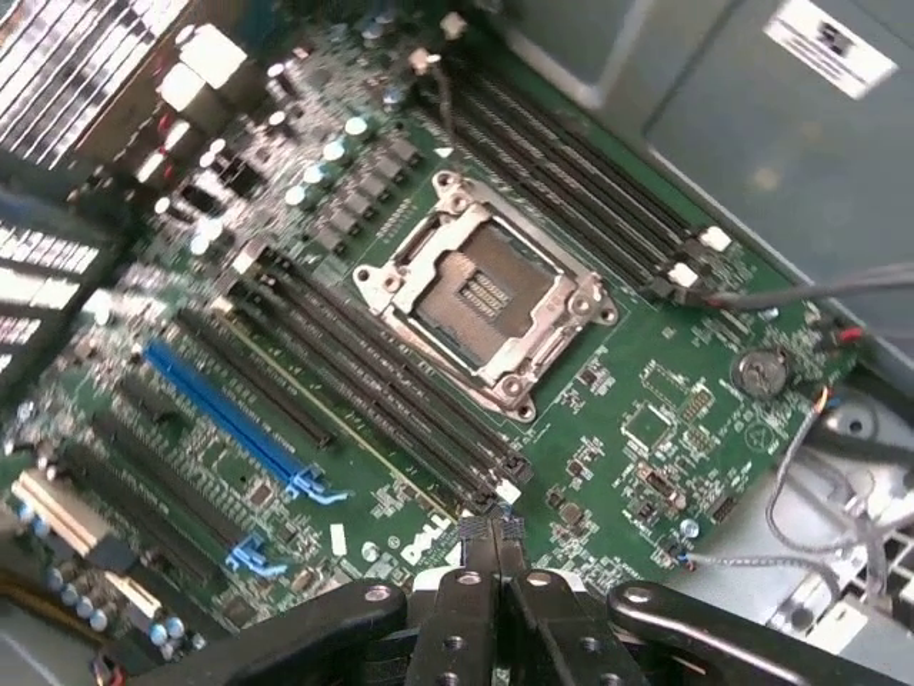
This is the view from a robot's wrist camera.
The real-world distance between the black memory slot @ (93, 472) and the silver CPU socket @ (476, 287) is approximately 192 millimetres.
